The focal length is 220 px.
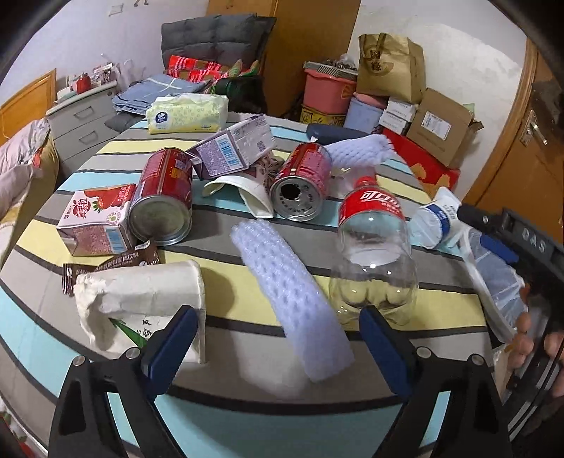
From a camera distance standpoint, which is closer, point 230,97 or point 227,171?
point 227,171

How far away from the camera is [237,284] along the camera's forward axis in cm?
14.9

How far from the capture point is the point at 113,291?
0.088 meters

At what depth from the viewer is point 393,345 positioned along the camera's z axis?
0.238ft

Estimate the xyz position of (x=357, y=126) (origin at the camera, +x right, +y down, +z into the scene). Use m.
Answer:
(0.365, -0.566, 0.851)

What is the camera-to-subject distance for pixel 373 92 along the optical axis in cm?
70.4

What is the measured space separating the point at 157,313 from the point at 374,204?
16.3 centimetres

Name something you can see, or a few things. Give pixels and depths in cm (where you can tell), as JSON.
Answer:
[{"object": "clear cola bottle", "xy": [374, 247]}, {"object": "striped table", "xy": [282, 416], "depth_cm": 9.7}, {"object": "pale purple foam net sleeve", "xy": [282, 282]}, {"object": "white tissue pack", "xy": [141, 299], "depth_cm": 9.5}, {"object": "yellow tissue pack", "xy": [187, 113], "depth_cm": 27.2}, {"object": "bed", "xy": [21, 166]}]

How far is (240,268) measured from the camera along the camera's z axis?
0.516ft

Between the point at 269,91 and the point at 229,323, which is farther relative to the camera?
the point at 269,91

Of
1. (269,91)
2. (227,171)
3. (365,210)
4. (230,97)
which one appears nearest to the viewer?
(365,210)

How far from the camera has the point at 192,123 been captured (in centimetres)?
28.5

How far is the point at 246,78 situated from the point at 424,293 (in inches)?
29.51

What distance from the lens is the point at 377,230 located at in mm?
136

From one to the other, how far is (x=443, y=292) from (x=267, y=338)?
18.5 cm

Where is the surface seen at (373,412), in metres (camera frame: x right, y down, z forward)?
(0.062, 0.107, 0.101)

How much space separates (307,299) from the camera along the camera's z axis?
0.390ft

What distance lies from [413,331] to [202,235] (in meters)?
0.192
